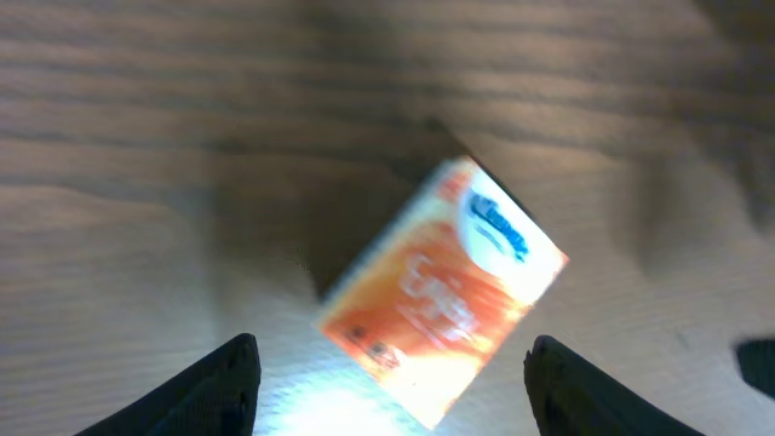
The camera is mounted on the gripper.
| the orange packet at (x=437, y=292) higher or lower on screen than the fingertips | Higher |
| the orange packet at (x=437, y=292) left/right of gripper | Right |
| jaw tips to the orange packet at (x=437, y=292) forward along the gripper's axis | 30 millimetres |
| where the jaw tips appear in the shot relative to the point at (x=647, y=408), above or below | Above |
